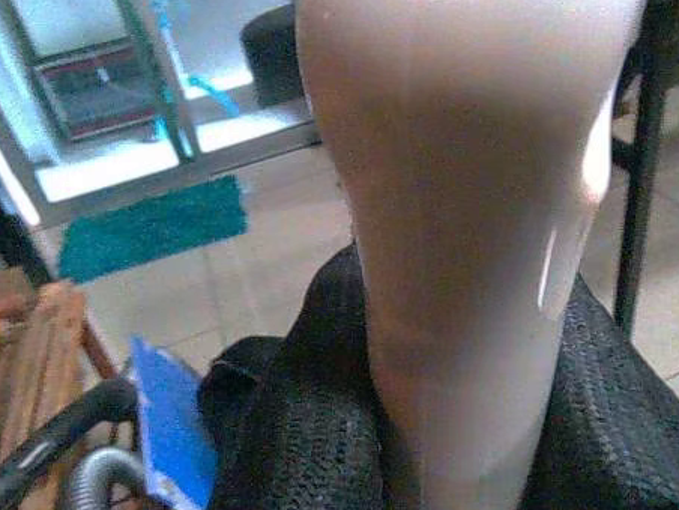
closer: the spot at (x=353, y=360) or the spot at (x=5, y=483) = The spot at (x=353, y=360)
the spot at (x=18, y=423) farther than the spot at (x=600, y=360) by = 60 cm
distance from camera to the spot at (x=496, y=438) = 6 cm
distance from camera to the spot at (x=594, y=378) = 6 cm
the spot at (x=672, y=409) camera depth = 6 cm
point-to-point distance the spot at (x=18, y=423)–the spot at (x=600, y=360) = 72 cm
